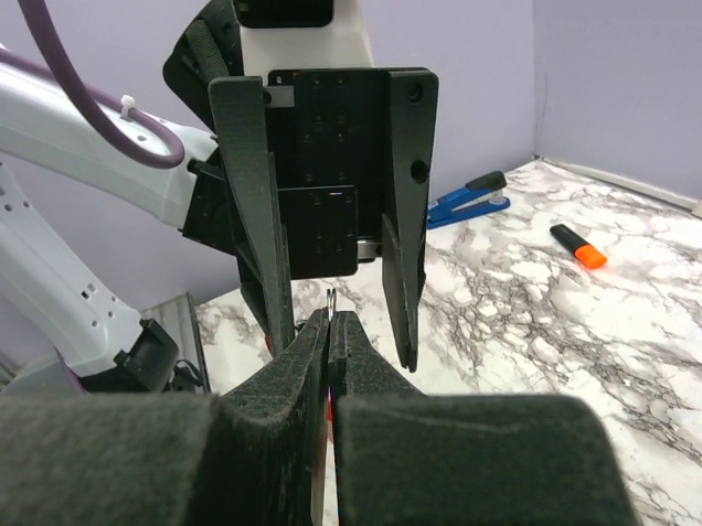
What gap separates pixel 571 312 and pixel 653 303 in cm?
9.1

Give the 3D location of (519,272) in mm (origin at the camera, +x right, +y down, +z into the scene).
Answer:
(232, 14, 598)

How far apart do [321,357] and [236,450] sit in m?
0.07

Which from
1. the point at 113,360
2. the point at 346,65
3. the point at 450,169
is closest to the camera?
the point at 346,65

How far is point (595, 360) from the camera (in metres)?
0.46

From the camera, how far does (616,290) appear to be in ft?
1.74

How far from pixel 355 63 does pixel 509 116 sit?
74.9 cm

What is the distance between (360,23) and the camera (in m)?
0.18

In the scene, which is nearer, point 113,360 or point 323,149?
point 323,149

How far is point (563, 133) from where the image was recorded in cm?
82.3

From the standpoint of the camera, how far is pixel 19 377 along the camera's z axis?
0.65m

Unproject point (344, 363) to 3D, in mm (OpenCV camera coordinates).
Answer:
(-1, 22, 96)

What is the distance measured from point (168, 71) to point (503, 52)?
0.70m

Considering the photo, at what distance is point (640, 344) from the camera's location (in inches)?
18.03

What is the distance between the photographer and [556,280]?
1.863 feet

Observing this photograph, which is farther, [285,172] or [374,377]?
[285,172]

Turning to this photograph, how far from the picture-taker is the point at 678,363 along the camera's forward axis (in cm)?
43.0

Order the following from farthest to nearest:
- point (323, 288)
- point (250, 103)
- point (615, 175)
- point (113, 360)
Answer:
point (615, 175) → point (323, 288) → point (113, 360) → point (250, 103)

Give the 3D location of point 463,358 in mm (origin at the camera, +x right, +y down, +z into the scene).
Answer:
(129, 111, 500)

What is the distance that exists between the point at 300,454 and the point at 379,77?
0.17 meters

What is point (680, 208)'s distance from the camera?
633 millimetres

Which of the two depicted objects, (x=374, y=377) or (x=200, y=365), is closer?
(x=374, y=377)

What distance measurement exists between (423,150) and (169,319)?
0.63m
